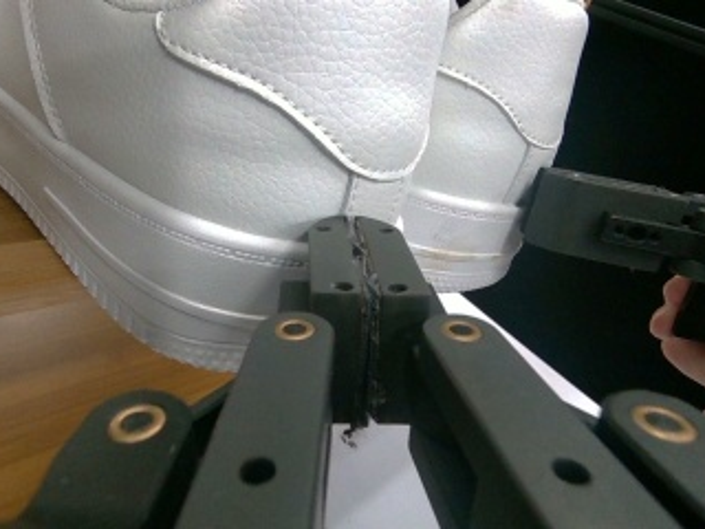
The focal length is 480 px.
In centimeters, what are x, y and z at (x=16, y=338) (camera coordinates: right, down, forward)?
(-23.4, 5.1, 31.5)

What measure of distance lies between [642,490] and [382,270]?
0.05 meters

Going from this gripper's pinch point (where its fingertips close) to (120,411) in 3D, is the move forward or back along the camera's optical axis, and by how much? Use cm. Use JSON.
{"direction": "back", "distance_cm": 5.0}

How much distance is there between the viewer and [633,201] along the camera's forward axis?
0.17 metres

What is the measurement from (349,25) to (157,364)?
30.1 cm

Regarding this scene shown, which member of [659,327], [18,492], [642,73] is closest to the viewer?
[659,327]

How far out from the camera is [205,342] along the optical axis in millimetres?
137

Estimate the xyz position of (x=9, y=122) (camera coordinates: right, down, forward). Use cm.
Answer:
(-10.5, -4.4, 13.9)

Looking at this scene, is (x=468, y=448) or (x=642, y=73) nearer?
(x=468, y=448)

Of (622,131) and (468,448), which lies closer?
(468,448)

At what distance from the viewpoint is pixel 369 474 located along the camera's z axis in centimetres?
34.0

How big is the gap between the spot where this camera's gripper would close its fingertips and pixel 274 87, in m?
0.04

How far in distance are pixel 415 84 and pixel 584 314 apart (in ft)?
3.89

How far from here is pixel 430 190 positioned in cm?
17.4

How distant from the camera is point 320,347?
70mm

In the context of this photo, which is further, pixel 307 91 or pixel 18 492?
pixel 18 492

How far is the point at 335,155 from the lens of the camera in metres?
0.12

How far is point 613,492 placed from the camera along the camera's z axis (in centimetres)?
4.8

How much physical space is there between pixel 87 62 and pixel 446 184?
0.390ft

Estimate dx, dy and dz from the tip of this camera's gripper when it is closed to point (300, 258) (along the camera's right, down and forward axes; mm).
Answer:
(-11, 3, 16)

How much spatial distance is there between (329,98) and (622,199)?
0.379 feet

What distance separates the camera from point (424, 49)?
12.8 cm

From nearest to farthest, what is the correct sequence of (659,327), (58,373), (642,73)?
(659,327), (58,373), (642,73)

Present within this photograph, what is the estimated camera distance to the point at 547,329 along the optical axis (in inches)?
49.40

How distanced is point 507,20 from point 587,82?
109.6cm

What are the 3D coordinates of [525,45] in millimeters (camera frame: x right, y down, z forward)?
(59, -75, 168)

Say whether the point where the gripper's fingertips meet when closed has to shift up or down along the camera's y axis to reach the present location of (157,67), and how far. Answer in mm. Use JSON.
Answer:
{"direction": "up", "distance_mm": 43}
